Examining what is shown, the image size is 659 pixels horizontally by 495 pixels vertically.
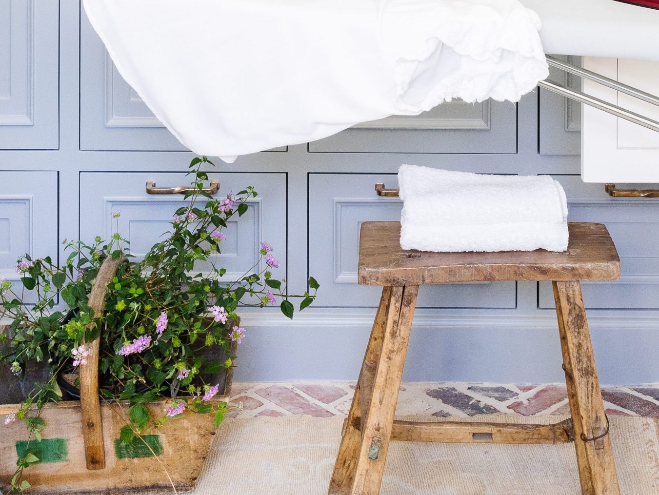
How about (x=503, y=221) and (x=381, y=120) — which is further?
(x=381, y=120)

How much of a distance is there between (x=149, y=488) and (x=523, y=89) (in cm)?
116

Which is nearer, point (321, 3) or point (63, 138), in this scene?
point (321, 3)

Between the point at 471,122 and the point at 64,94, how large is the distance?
3.33ft

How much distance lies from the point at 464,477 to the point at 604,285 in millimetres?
718

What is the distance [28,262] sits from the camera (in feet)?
8.67

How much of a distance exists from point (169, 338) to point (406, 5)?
97cm

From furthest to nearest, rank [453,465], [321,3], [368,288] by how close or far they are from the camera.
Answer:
[368,288] → [453,465] → [321,3]

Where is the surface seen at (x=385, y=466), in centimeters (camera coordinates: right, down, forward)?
(11, 44, 211)

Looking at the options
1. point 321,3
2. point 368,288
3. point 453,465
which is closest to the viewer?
point 321,3

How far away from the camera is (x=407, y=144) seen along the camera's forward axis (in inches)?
101

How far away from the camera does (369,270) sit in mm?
1700

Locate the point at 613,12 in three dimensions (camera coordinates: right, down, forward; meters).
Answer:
(0.44, -0.36, 1.57)

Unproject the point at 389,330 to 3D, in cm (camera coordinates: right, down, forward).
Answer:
(10, 13, 171)

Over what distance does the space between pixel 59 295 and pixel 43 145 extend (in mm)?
391

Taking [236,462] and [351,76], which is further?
[236,462]

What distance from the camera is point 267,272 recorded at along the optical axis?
2302 millimetres

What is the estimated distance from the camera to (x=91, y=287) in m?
2.14

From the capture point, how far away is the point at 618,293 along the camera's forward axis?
8.63 feet

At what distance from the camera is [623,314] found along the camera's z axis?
2635 mm

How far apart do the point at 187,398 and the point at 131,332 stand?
0.18 meters

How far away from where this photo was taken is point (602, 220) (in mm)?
2580

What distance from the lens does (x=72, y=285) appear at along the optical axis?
217 cm
